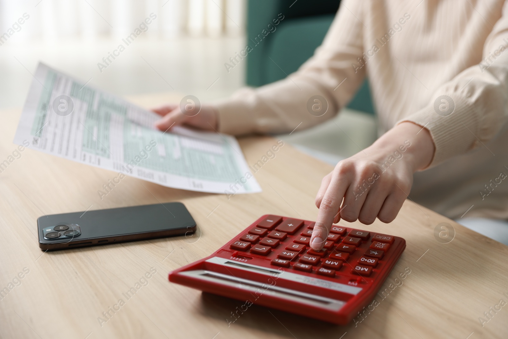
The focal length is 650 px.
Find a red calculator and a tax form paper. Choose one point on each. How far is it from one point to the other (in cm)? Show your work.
Red calculator: at (297, 267), depth ≈ 50.2 cm
Tax form paper: at (127, 138), depth ≈ 72.8 cm
Difference in the image plane ≈ 20.8 cm
Depth difference = 72.8 - 50.2 = 22.6 cm
Total distance = √(difference in the image plane² + depth difference²) = √(20.8² + 22.6²) = 30.7 cm
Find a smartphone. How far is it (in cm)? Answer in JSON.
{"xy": [113, 225], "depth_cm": 58.1}
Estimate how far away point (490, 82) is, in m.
0.67
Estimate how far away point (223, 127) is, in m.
0.86
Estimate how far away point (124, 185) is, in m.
0.68
